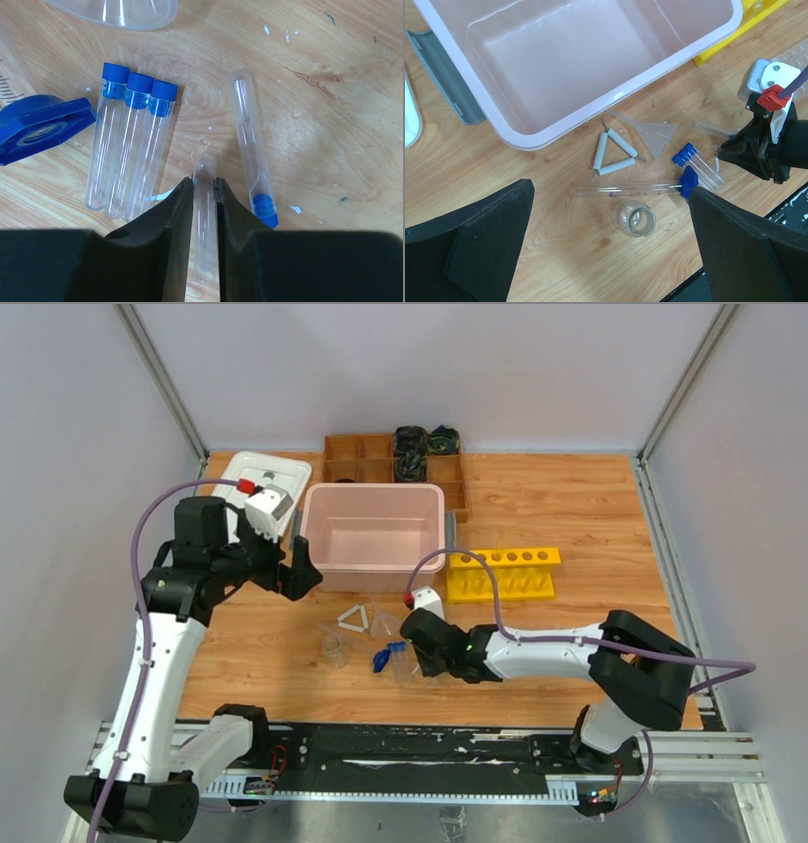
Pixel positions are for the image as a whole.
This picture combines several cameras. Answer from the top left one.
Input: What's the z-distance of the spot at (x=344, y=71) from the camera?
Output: The camera is 12.9 centimetres from the spot at (x=344, y=71).
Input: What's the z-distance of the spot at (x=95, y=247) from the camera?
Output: The camera is 3.8 centimetres from the spot at (x=95, y=247).
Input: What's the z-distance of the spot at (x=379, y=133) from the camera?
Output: The camera is 13.3 centimetres from the spot at (x=379, y=133).
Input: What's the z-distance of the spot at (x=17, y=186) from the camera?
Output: The camera is 17.4 centimetres from the spot at (x=17, y=186).
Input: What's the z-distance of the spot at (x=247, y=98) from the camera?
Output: The camera is 13.9 centimetres from the spot at (x=247, y=98).
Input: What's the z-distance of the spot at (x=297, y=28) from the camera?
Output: The camera is 12.8 centimetres from the spot at (x=297, y=28).
